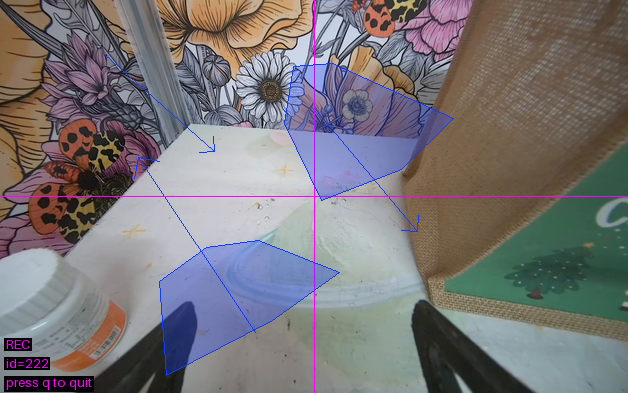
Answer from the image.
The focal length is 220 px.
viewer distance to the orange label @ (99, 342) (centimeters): 15.0
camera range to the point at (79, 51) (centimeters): 27.2
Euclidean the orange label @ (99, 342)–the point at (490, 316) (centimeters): 30.0
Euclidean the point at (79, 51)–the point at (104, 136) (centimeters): 9.8
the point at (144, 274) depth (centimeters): 20.3
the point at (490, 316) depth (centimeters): 18.7
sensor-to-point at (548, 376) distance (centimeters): 16.1
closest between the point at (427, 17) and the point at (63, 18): point at (63, 18)
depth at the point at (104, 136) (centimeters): 31.1
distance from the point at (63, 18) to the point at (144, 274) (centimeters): 29.5
